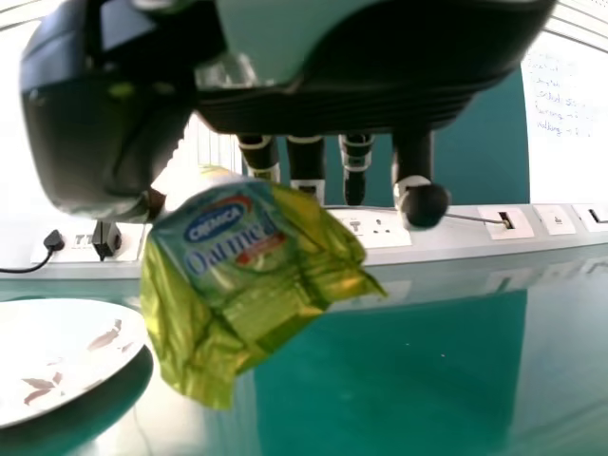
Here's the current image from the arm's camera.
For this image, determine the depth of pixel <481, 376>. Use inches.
around 8.2 in

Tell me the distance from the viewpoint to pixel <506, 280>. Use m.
around 0.448 m

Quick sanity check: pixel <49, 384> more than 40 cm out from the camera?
nope

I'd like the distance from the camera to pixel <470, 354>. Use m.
around 0.241 m

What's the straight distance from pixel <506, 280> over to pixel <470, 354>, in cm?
around 25.1 cm

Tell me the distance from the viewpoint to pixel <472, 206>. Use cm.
around 70.9 cm

